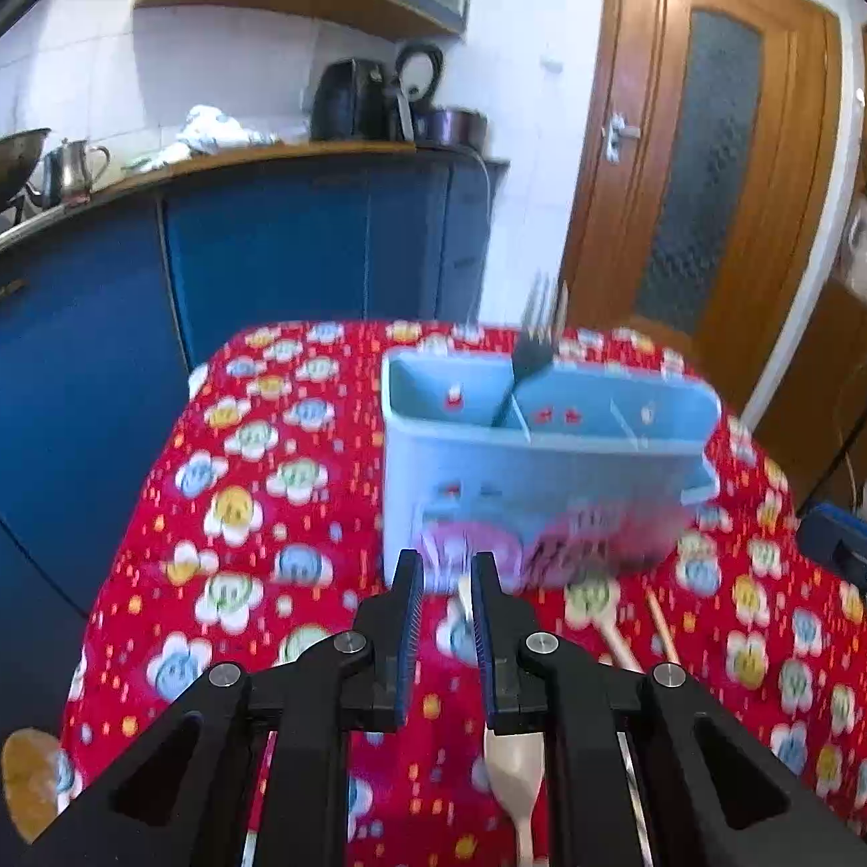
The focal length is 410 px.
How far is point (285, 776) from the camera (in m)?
0.043
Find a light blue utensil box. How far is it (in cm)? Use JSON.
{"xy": [594, 471], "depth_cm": 16.4}
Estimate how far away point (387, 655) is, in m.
0.076
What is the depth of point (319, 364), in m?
0.380
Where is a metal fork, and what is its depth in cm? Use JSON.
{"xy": [546, 302], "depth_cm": 19.1}
